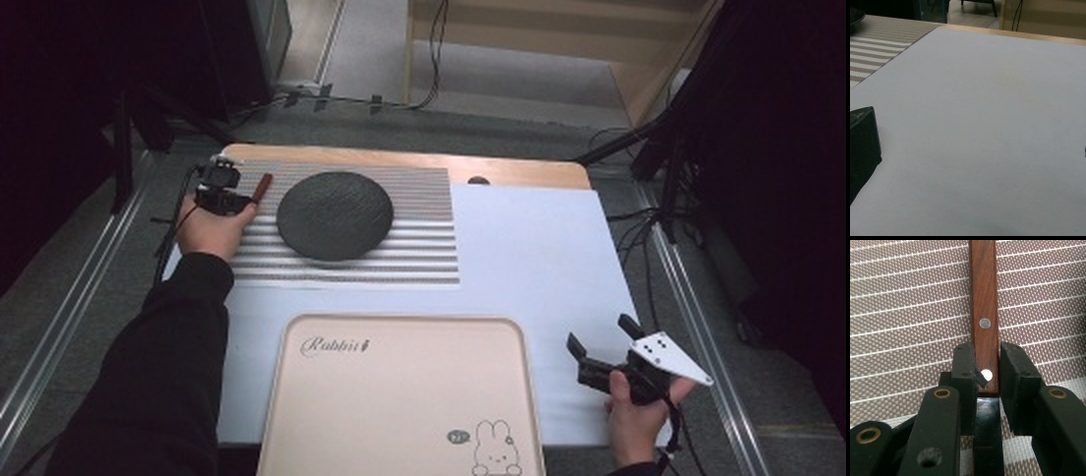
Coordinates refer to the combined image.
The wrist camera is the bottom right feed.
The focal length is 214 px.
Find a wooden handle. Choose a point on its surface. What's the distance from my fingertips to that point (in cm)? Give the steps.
Where the fingertips would meet: at (984, 362), depth ≈ 11.2 cm
Wooden handle: at (983, 303), depth ≈ 10.2 cm
Forward = object depth - fingertip depth = 10.2 - 11.2 = -1.0 cm
Right of the fingertips ≈ -0.1 cm
Down from the fingertips ≈ -2.8 cm
Total distance = √(forward² + right² + down²) = √((-1.0)² + (-0.1)² + (-2.8)²) = 3.0 cm
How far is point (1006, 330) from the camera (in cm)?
12.7
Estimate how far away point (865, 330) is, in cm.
12.6
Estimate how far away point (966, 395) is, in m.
0.078
